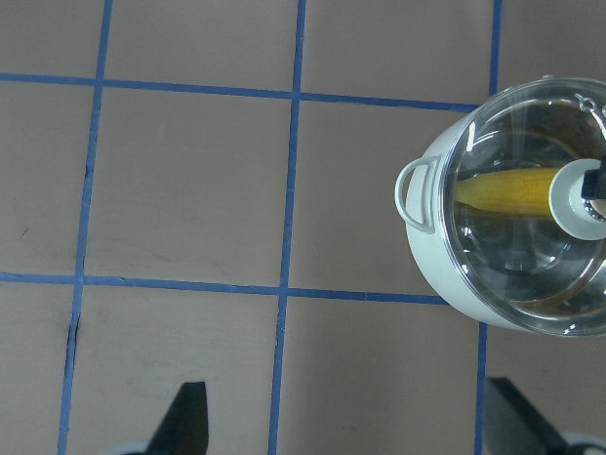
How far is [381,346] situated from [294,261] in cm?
14.3

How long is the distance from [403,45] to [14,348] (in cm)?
59.0

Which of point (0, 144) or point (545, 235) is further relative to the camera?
point (0, 144)

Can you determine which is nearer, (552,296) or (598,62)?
(552,296)

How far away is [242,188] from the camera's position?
54.4 cm

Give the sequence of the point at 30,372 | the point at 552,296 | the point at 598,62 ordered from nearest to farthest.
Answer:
the point at 552,296 < the point at 30,372 < the point at 598,62

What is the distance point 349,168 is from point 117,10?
348 mm

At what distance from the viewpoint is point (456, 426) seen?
20.76 inches

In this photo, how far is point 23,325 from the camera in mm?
529

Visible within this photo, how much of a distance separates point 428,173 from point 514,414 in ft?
1.111

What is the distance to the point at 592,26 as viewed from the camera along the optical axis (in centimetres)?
56.5

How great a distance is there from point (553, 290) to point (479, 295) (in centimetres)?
14.6

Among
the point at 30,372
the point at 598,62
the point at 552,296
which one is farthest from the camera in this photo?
the point at 598,62

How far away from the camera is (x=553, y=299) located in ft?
1.604

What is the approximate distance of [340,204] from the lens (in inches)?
21.44

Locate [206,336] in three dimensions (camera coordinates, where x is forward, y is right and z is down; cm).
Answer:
(53.1, -11.3, 12.8)

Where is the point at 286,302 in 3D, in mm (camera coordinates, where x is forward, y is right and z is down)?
(535, -20, 88)

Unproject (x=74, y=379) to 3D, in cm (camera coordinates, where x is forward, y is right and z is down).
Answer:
(52.6, -26.5, 17.6)

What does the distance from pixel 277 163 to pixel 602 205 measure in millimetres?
336

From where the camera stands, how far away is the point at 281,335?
0.532m

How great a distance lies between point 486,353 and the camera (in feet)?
1.752

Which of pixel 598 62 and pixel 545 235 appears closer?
pixel 545 235

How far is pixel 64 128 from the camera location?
1.794 feet
